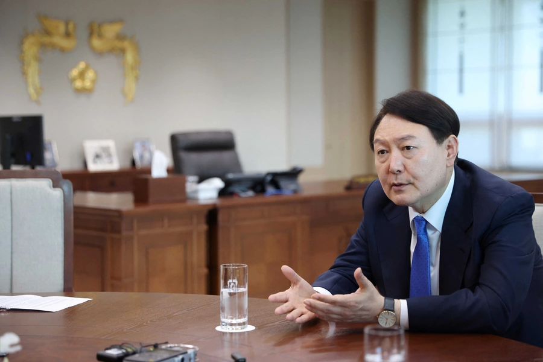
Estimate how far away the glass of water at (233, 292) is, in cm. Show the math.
Opposite edges: (234, 263), (233, 329)
Actual size ≈ 15.4 cm
Size in pixels = √((234 − 233)² + (329 − 263)²) = 66 px
Focal length ≈ 640 px
Depth = focal length × actual size / size in pixels = 640 × 15.4 / 66 = 149.3 cm
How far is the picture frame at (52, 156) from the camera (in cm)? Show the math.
Opposite edges: (51, 140), (51, 168)
Actual size ≈ 29.0 cm
Size in pixels = 168 − 140 = 28 px
Depth = focal length × actual size / size in pixels = 640 × 29.0 / 28 = 662.9 cm
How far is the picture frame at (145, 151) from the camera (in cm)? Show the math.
Opposite edges: (143, 137), (143, 167)
Actual size ≈ 32.9 cm
Size in pixels = 167 − 137 = 30 px
Depth = focal length × actual size / size in pixels = 640 × 32.9 / 30 = 701.9 cm
